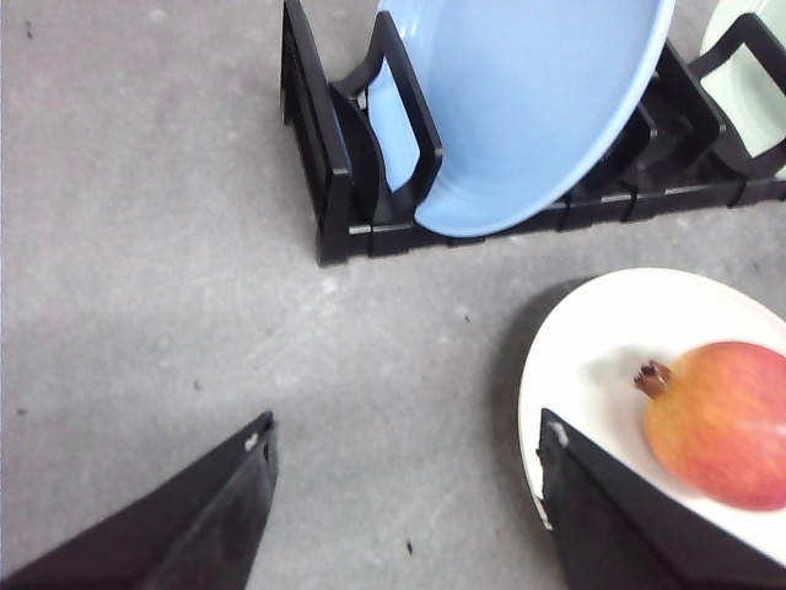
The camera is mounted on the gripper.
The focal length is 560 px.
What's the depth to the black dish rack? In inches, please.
Roughly 14.2 inches.

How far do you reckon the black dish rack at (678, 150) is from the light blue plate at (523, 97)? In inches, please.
Straight line: 5.4 inches.

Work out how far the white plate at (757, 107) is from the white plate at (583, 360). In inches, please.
Straight line: 10.0 inches.

